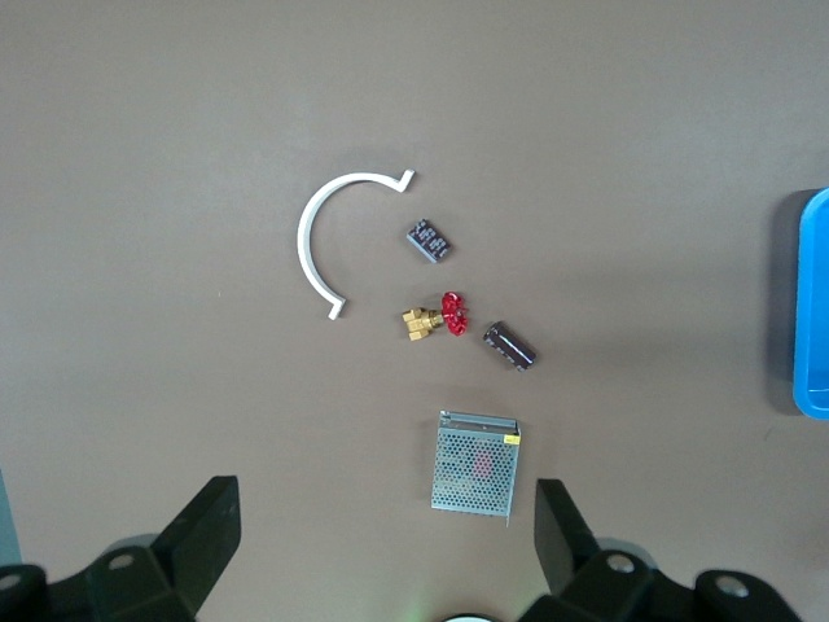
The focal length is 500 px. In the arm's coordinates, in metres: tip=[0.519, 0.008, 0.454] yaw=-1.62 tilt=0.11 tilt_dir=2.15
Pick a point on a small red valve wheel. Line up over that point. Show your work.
Small red valve wheel: at (454, 311)
Where the gripper would land: (442, 314)
Error right in the image ~ 0.014 m
Error up in the image ~ 0.004 m
Image right, in the arm's axes = (cos(yaw), sin(yaw)) = (cos(-1.62), sin(-1.62)) = (-0.049, -0.999)
Image up, in the arm's axes = (-sin(yaw), cos(yaw)) = (0.999, -0.049)
Move = error right * image right + error up * image up = 0.014 * (-0.049, -0.999) + 0.004 * (0.999, -0.049) = (0.003, -0.014) m
Goal = tip + move = (0.519, 0.008) + (0.003, -0.014) = (0.522, -0.006) m
Length of the move = sqrt(0.003**2 + (-0.014)**2) = 0.014 m
Lined up already (within 0.02 m)? 0.014 < 0.02, so yes
